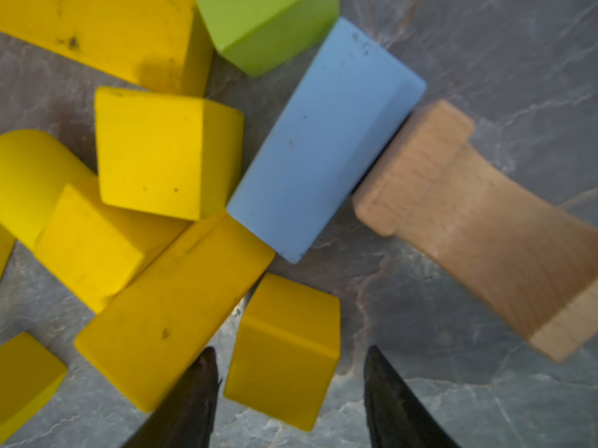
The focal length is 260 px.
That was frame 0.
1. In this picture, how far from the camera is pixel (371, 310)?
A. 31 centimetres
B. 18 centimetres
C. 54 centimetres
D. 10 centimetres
D
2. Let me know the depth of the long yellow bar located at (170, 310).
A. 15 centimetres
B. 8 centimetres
B
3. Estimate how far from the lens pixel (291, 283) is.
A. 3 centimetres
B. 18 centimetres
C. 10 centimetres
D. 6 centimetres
C
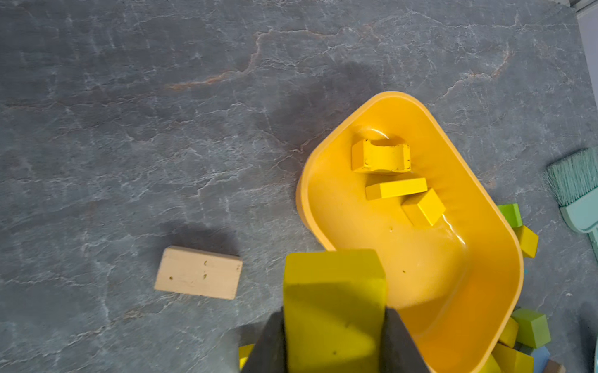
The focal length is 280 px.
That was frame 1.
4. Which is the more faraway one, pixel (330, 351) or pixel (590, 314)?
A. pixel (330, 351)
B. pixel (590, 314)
B
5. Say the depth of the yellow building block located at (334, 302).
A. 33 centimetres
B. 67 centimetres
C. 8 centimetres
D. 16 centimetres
C
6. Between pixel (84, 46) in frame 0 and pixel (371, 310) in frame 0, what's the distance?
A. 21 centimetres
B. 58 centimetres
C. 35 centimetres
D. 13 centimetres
D
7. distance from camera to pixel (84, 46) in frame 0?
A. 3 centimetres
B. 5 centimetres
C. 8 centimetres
C
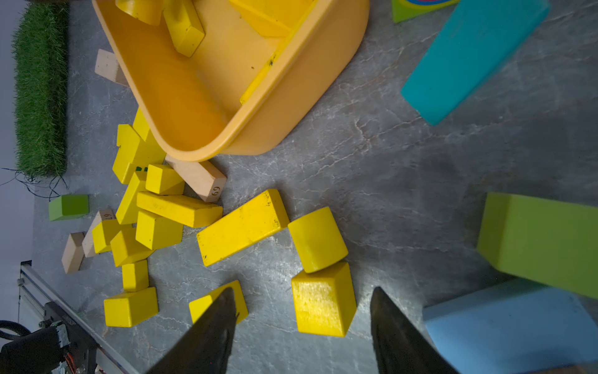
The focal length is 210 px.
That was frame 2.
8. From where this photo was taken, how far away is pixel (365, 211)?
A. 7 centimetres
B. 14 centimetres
B
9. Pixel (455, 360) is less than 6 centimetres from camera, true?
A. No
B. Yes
A
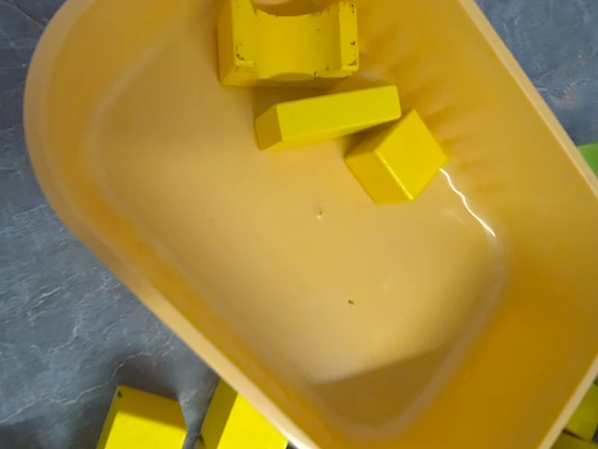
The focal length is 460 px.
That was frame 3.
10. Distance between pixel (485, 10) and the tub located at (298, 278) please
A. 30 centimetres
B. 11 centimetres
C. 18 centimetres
C
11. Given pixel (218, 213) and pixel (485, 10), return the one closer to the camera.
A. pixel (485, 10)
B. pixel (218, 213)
B
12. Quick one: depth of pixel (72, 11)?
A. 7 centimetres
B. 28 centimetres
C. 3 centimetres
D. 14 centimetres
D
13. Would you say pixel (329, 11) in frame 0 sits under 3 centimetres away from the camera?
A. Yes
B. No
B
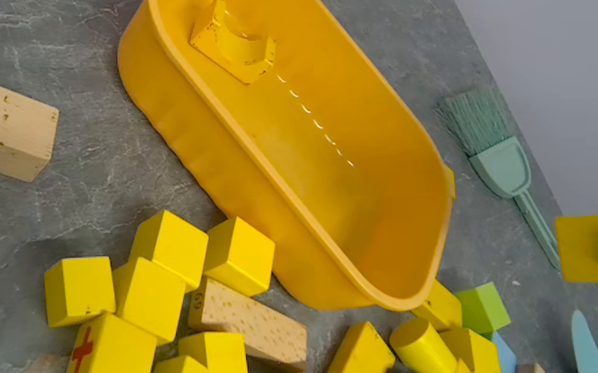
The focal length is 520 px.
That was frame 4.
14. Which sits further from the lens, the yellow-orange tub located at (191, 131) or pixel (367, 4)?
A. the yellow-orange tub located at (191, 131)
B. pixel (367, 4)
B
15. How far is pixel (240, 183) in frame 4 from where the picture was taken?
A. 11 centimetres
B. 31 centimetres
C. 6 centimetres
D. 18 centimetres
B
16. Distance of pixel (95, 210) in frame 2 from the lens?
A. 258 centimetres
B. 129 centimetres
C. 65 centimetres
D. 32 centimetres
D
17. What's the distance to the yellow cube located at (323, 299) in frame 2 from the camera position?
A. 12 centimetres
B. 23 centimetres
A
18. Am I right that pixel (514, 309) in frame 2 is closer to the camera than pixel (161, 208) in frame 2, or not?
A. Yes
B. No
A
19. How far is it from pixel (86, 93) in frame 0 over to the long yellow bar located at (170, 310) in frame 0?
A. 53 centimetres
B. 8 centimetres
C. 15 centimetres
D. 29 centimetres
B
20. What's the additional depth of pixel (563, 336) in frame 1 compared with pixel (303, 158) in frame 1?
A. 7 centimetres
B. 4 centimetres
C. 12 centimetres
A
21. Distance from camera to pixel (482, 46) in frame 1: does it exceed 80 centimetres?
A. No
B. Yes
A
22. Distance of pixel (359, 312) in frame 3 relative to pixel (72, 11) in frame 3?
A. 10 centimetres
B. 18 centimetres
B
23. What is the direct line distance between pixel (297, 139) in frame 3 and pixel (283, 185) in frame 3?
3 centimetres
